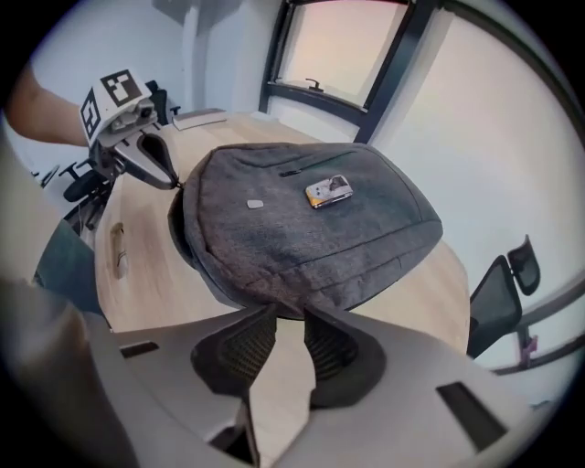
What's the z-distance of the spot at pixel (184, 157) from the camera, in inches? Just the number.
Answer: 11.0
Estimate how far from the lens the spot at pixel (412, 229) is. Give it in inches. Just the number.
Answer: 7.3
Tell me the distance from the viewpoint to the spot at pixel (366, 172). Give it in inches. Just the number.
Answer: 8.4
